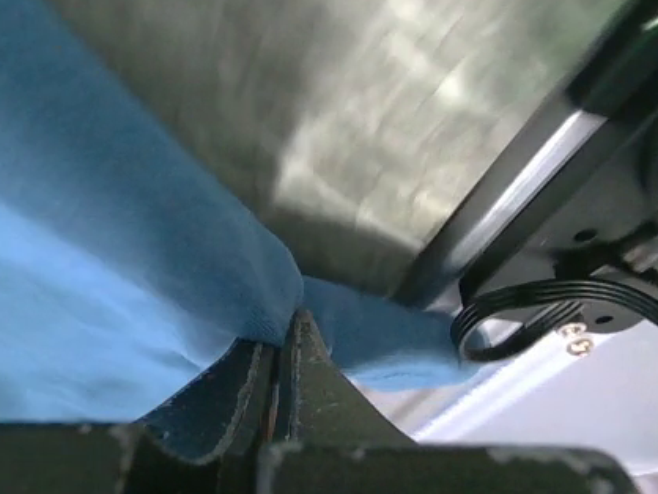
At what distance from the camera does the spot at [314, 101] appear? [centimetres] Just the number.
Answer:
14.5
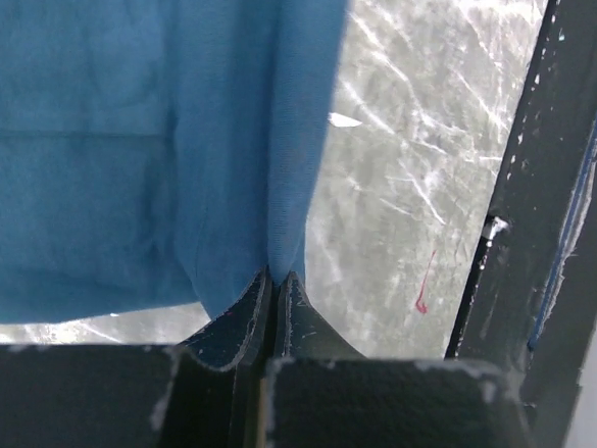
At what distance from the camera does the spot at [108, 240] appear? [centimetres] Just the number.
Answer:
18.1
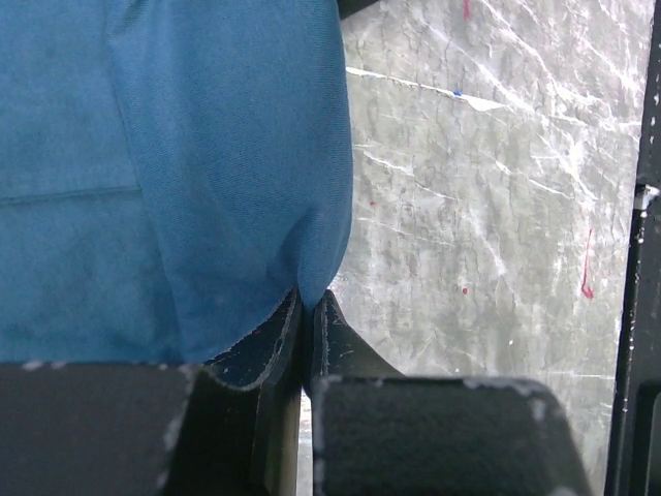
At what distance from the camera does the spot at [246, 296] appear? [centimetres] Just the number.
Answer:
16.0
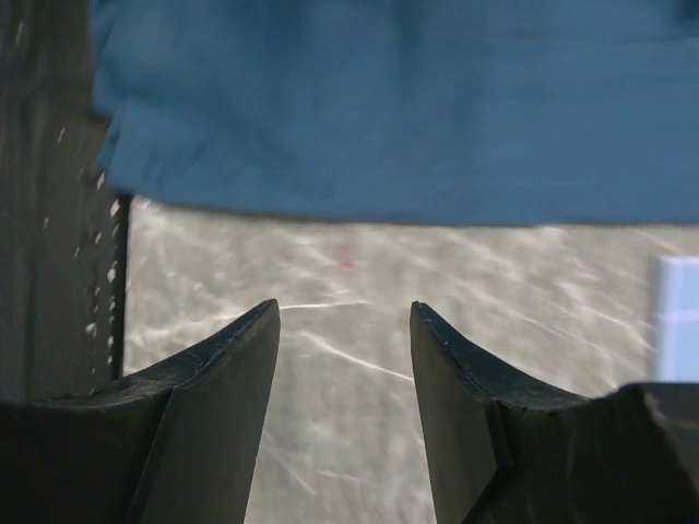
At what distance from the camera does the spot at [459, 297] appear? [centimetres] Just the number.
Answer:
30.6
